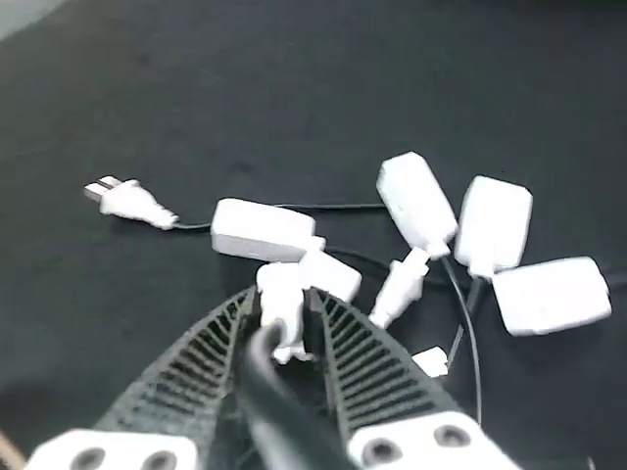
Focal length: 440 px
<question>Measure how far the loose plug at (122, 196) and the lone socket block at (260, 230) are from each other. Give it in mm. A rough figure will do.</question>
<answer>about 88 mm</answer>
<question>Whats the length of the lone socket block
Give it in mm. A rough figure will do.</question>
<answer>about 59 mm</answer>
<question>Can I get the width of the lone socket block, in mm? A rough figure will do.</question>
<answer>about 29 mm</answer>
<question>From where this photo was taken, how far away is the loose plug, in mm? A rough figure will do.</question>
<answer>about 251 mm</answer>
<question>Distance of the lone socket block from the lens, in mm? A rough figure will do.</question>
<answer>about 222 mm</answer>
